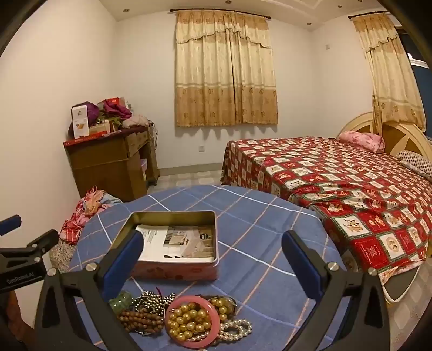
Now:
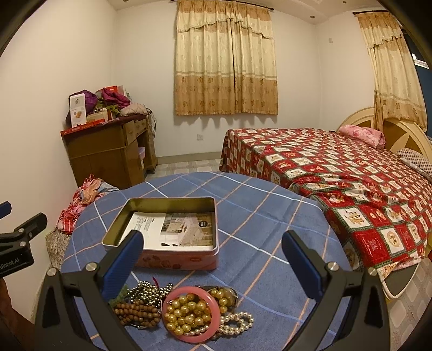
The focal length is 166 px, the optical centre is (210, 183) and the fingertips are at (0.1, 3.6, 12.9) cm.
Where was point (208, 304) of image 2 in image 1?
[208, 312]
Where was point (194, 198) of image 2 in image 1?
[195, 212]
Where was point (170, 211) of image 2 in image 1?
[172, 224]
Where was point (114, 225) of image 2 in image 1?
[118, 237]
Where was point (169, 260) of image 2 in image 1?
[171, 271]
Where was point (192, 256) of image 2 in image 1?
[194, 267]
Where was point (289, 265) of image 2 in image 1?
[287, 273]
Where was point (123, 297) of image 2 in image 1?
[128, 305]
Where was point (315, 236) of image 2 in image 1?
[313, 245]
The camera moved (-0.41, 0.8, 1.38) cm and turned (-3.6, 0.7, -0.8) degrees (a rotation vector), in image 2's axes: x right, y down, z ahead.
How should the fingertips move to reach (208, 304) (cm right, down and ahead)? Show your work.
Match in image 1: (208, 312)
Lens distortion: too large to triangulate
Depth by eye ≈ 15.5 cm
Right of the camera ≈ -0.3 cm
Down from the camera ≈ 14.0 cm
From the fingertips = (right, down, depth) - fingertips = (-0.3, 14.0, 15.5) - (0.1, 3.6, 12.9) = (-0.4, 10.4, 2.6) cm
Between the fingers? no
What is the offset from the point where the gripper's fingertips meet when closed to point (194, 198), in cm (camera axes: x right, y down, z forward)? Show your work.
Match in image 1: (195, 212)
Lens distortion: small
Without the rotation = (195, 212) rotated by (3.6, -0.7, 0.8) degrees = (193, 201)
Disparity in y = 201 - 198 = 3 px, too small to triangulate
Depth by eye ≈ 35.1 cm
Right of the camera = (x - centre x) · depth / focal length = (194 - 210) · 35.1 / 166 = -3.4 cm
Down from the camera = (y - centre y) · depth / focal length = (198 - 183) · 35.1 / 166 = 3.2 cm
From the fingertips = (right, down, depth) - fingertips = (-3.4, 3.2, 35.1) - (0.1, 3.6, 12.9) = (-3.5, -0.4, 22.2) cm
Between the fingers? no
